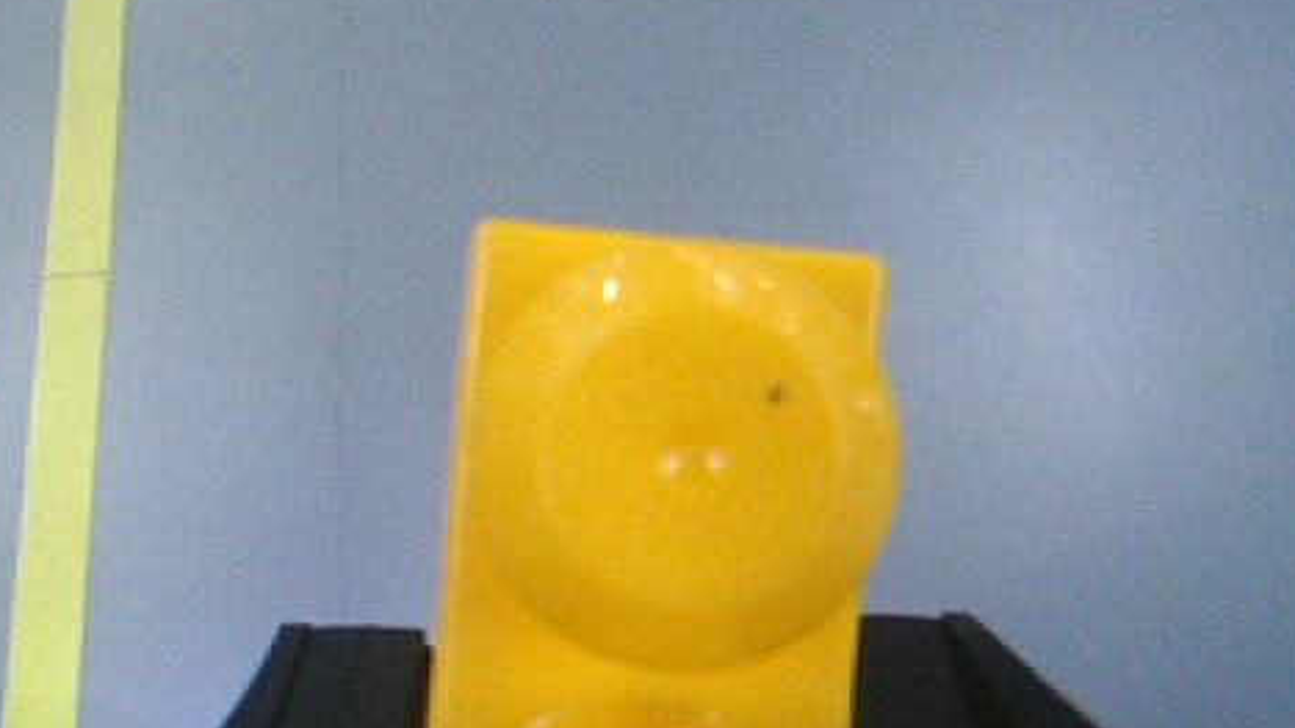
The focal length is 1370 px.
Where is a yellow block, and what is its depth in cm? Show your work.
Position in the image: (676, 463)
Edges: (438, 641), (850, 670)
Apparent span = sqrt((850 - 438)**2 + (670 - 641)**2) = 413 px
True span ~ 3.0 cm
Depth = focal length * true span / apparent span = 1370 * 3.0 / 413 = 10.0 cm
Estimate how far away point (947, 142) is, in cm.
128.9
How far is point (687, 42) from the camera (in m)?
1.323
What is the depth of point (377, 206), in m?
1.237
